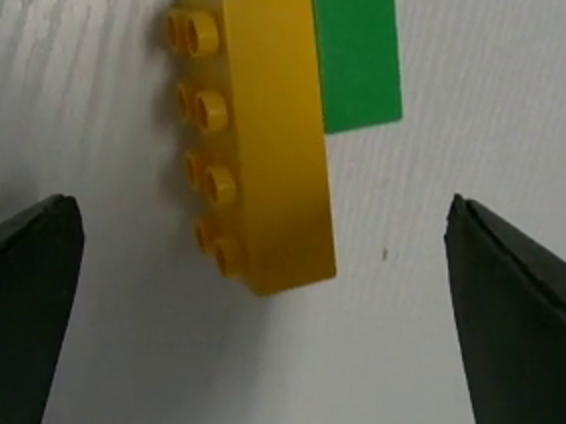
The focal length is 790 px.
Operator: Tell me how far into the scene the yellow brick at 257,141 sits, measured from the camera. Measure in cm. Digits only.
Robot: 15.7
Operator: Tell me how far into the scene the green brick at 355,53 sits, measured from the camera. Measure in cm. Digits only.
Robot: 16.0
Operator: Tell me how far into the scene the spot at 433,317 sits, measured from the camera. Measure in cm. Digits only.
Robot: 22.6
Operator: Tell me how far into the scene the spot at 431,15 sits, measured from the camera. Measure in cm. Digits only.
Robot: 20.1
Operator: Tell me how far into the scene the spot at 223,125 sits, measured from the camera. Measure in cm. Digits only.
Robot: 15.8
